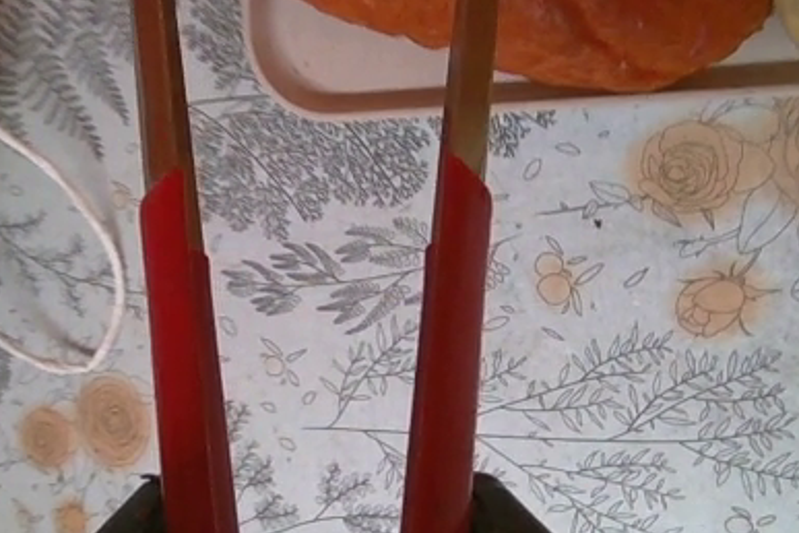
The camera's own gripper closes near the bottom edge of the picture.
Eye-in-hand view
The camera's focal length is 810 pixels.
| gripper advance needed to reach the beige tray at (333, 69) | 20.2 cm |
